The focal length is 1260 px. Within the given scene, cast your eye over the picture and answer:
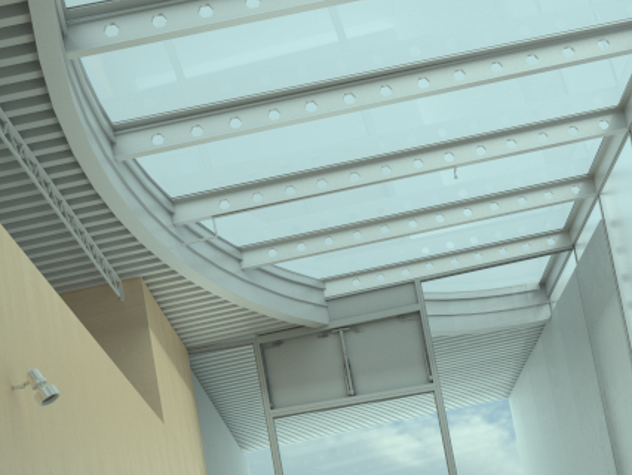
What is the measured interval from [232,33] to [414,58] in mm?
1633

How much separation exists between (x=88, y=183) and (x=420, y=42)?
2.71 metres

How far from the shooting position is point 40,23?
7.70m

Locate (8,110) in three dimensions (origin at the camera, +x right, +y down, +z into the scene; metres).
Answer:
(-1.92, -0.74, 8.70)

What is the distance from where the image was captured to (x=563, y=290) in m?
15.1

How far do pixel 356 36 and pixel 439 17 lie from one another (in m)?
0.63

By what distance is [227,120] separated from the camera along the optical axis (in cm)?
1041

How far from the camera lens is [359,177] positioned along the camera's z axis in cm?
1204

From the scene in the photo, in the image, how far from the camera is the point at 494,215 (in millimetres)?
13679

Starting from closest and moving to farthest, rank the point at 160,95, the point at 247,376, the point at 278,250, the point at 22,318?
the point at 22,318, the point at 160,95, the point at 278,250, the point at 247,376

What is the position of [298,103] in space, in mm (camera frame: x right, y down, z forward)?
(-108, -1002, 10435)

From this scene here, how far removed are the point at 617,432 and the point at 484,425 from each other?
62.4 inches

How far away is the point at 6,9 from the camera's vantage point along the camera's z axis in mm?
7686

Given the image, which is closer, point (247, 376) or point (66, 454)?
point (66, 454)

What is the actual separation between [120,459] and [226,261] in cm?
436

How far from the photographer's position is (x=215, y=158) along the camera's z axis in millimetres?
11328

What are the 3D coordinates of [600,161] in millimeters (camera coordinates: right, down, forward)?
(2956, -794, 13357)

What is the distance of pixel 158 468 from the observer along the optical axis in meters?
10.8

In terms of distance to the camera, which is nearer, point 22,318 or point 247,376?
point 22,318

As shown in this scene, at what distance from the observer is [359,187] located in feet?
39.6

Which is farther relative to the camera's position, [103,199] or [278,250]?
[278,250]

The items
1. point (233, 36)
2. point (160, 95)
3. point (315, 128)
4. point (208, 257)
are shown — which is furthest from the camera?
point (208, 257)

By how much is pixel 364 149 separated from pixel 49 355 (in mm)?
4948
